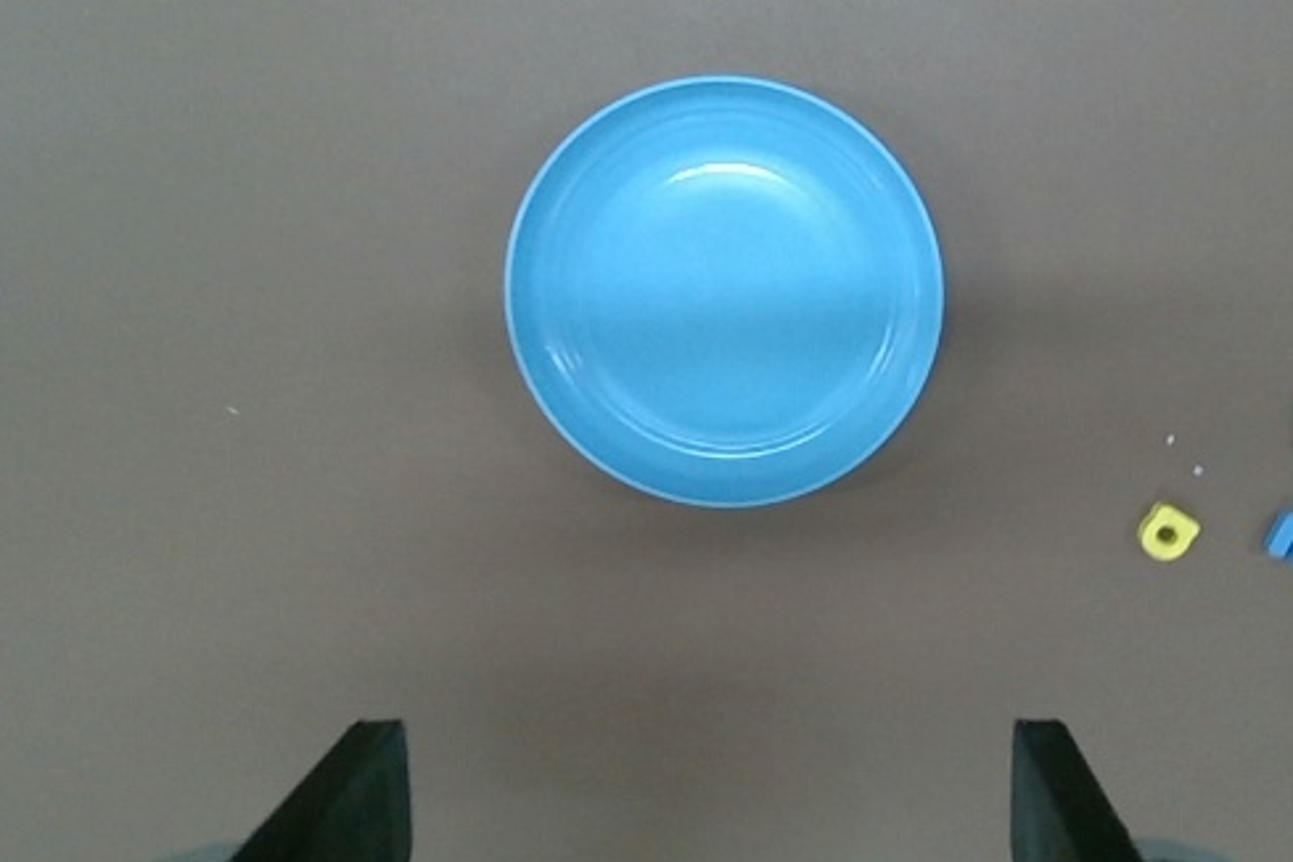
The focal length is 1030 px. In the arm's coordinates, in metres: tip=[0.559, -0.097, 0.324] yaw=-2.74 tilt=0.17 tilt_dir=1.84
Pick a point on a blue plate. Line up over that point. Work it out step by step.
Blue plate: pixel (723, 294)
Where the gripper would land: (770, 309)
Offset right in the image ≈ -0.022 m
Offset up in the image ≈ 0.007 m
Image right, in the arm's axes = (cos(yaw), sin(yaw)) = (cos(-2.74), sin(-2.74)) = (-0.920, -0.391)
Image up, in the arm's axes = (-sin(yaw), cos(yaw)) = (0.391, -0.920)
Move = offset right × image right + offset up × image up = -0.022 × (-0.920, -0.391) + 0.007 × (0.391, -0.920) = (0.023, 0.002) m
Target = tip + move = (0.559, -0.097) + (0.023, 0.002) = (0.582, -0.095) m
Length of the move = √(0.023² + 0.002²) = 0.023 m
Already lined up (within 0.02 m)? 0.023 ≥ 0.02, so no
